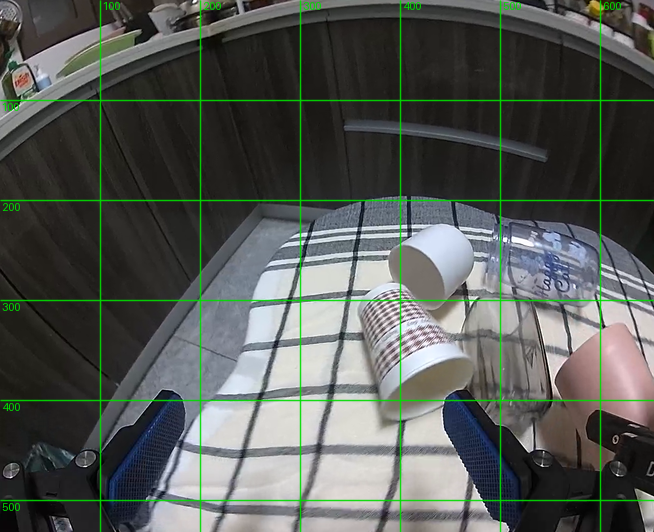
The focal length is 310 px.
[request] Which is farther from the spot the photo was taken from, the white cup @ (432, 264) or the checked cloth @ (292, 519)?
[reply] The white cup
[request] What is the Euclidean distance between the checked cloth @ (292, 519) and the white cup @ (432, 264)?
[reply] 230 mm
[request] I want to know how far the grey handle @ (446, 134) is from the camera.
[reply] 776 mm
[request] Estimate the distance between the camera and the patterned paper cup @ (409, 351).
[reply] 194 mm
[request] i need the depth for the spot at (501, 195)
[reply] 820 mm
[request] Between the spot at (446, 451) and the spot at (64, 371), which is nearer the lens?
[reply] The spot at (446, 451)
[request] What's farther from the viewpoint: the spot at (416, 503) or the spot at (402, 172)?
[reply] The spot at (402, 172)
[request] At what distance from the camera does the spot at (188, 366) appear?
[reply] 837 mm
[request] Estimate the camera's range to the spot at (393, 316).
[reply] 226 mm
